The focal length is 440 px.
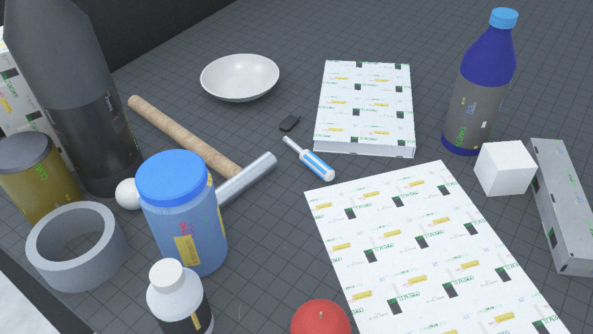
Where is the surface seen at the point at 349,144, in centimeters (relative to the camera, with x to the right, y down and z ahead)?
(7.9, -3.3, 64.8)

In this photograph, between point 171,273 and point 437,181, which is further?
point 437,181

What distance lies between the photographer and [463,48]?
858 millimetres

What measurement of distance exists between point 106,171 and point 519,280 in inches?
20.71

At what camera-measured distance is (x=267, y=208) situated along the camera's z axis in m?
0.589

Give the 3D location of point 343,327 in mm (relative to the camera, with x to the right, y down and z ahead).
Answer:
(45, 154, 421)

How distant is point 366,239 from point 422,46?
486 mm

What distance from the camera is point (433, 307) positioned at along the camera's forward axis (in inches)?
19.05

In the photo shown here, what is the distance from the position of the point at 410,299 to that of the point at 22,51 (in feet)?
1.601

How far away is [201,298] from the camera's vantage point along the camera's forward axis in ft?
1.396

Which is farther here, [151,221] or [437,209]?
[437,209]

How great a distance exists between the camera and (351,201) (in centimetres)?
59.3

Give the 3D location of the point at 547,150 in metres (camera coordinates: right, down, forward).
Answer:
(0.343, -0.023, 0.600)

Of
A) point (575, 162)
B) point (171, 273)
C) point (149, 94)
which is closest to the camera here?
point (171, 273)

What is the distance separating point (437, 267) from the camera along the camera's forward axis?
519 mm

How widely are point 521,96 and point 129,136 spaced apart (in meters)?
0.630

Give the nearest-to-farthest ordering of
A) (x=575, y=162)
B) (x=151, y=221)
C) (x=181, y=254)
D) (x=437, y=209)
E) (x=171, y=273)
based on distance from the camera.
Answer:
1. (x=171, y=273)
2. (x=151, y=221)
3. (x=181, y=254)
4. (x=437, y=209)
5. (x=575, y=162)

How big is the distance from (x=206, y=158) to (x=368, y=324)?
0.317 meters

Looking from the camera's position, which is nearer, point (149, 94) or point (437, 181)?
point (437, 181)

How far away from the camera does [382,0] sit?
39.79 inches

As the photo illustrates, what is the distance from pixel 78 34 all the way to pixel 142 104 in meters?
0.259

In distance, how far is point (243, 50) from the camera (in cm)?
87.6

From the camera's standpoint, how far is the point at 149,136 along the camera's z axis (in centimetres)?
69.9
